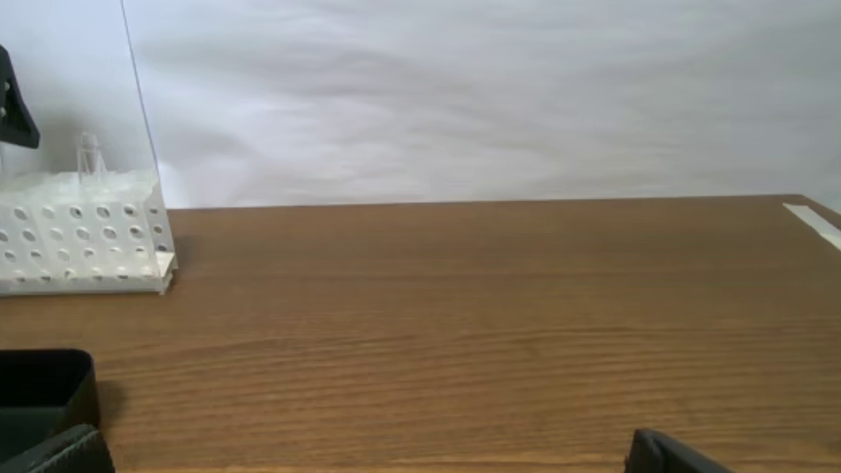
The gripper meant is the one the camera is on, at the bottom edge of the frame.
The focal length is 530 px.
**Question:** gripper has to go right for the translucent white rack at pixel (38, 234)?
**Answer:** No

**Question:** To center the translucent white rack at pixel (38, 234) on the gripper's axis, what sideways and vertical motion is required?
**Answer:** Left: 28.1 cm, then down: 9.0 cm.

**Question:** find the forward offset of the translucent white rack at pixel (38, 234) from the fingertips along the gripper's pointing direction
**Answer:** About 33.6 cm.

